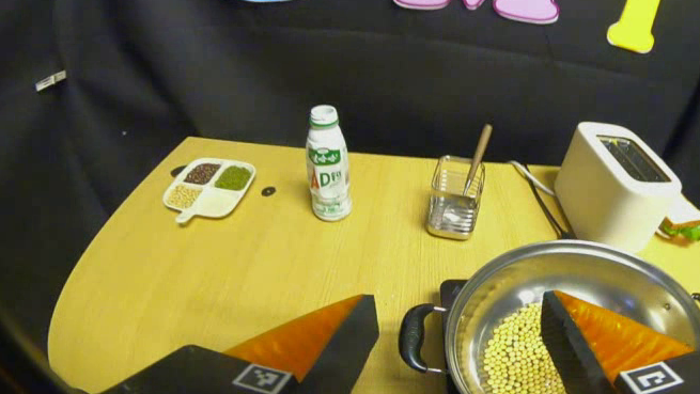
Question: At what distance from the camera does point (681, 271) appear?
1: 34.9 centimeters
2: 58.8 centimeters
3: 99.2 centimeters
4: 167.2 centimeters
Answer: 1: 34.9 centimeters

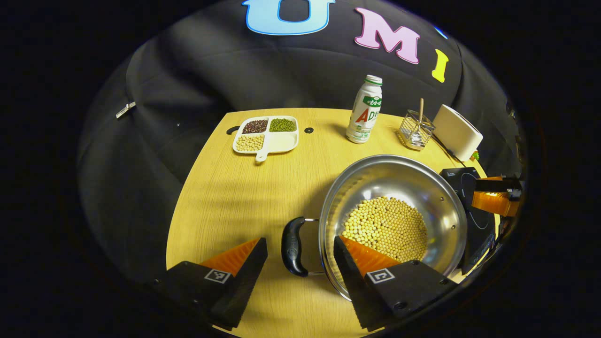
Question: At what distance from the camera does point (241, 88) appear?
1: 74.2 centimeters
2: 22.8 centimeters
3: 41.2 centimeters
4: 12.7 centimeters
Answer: 3: 41.2 centimeters

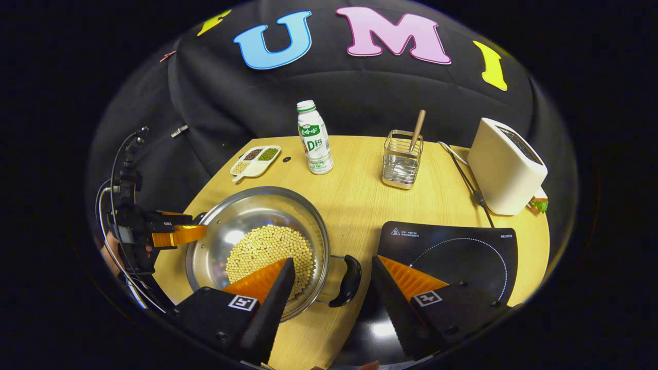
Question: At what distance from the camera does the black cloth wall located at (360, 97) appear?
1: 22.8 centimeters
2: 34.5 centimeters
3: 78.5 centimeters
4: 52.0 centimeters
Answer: 4: 52.0 centimeters

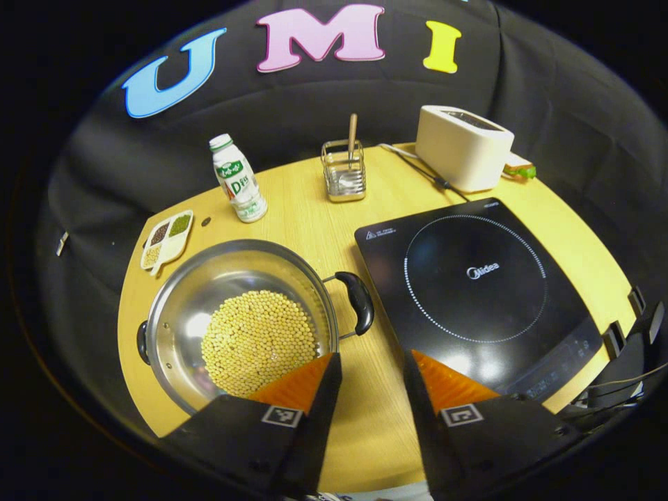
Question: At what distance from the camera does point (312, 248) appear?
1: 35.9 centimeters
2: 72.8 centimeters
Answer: 1: 35.9 centimeters

